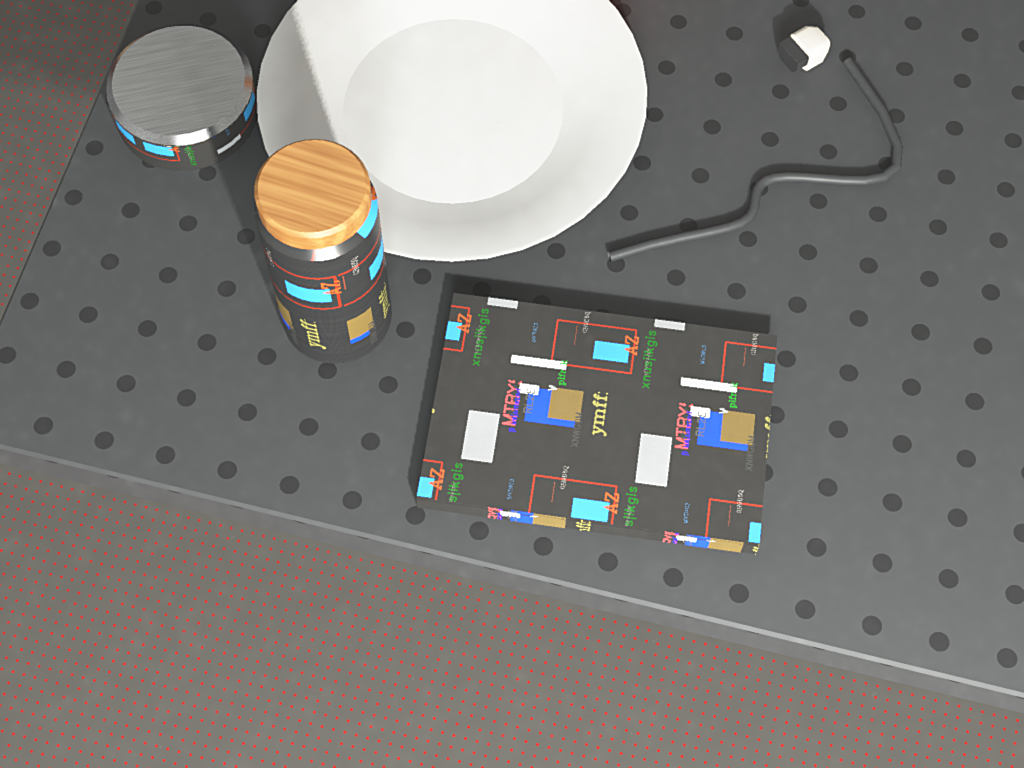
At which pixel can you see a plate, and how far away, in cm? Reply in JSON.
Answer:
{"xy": [462, 112], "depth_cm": 98.7}

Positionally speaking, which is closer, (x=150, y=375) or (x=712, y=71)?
(x=150, y=375)

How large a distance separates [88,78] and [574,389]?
1073 mm

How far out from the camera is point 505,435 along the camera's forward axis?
0.89 meters

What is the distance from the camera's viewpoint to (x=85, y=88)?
1787mm

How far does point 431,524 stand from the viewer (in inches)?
34.71

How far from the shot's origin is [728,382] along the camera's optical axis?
0.90 m

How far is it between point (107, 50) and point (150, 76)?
2.954 feet

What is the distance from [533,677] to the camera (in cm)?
151.8

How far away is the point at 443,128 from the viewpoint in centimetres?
98.2

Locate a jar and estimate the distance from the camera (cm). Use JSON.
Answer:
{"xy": [324, 249], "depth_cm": 80.7}

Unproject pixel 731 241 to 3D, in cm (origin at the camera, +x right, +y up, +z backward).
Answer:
(12.7, 8.3, -95.6)

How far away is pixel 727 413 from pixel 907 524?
112 millimetres

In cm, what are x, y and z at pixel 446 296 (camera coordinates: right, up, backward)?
(-3.7, 5.0, -93.9)

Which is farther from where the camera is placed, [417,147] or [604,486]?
[417,147]

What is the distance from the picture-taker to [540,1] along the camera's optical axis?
3.316 ft

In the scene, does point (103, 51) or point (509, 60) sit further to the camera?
point (103, 51)

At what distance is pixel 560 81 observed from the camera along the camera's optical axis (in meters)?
1.00

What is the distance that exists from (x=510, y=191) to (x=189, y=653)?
0.73 meters
